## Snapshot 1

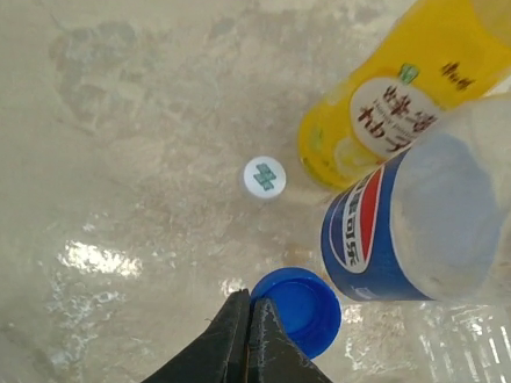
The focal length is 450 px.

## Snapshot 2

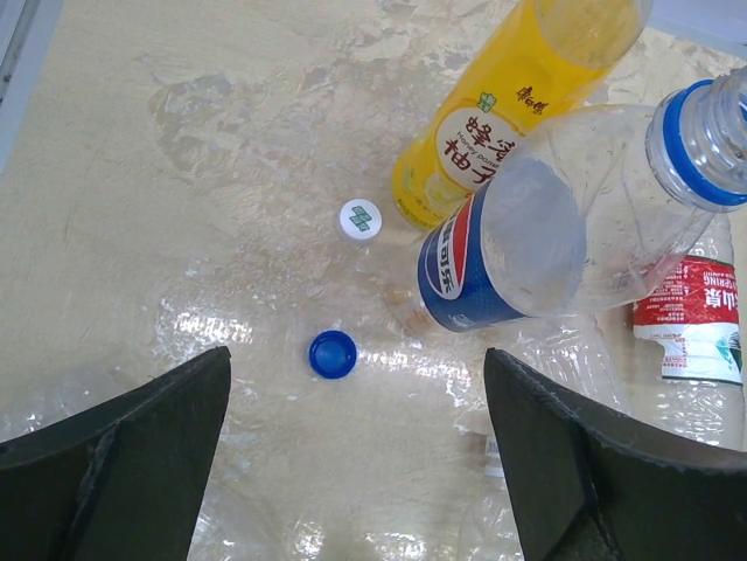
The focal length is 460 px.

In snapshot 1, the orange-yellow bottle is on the right.
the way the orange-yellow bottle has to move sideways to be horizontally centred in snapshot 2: left.
